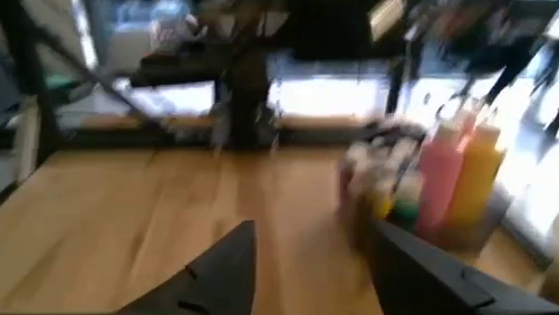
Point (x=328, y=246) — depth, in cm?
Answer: 47.0 cm
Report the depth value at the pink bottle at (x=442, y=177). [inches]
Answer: 16.7 in
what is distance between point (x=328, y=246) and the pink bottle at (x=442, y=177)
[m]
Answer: 0.165 m
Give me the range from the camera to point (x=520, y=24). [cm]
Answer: 229.4 cm
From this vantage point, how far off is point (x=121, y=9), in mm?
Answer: 3335 mm
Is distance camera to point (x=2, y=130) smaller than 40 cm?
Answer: no
